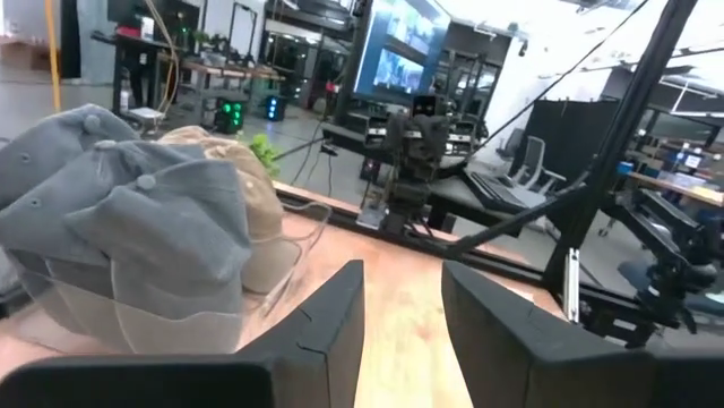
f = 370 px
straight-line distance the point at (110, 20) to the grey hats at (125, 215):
5.0 meters
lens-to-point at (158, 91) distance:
4.7 meters
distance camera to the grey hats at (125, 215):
0.3 meters
